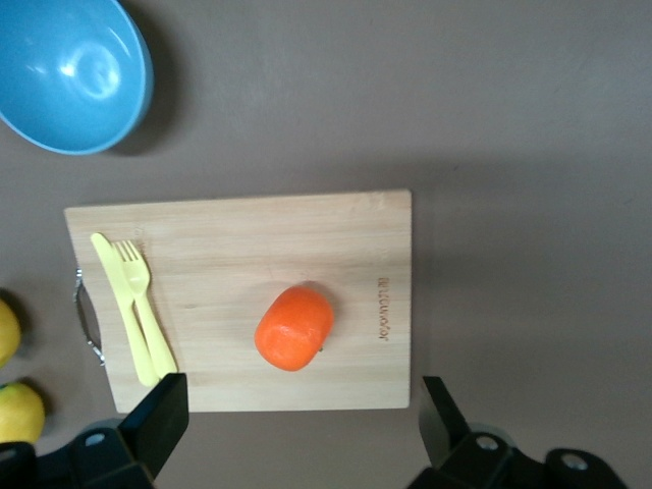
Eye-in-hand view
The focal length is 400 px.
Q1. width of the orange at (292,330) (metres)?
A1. 0.055 metres

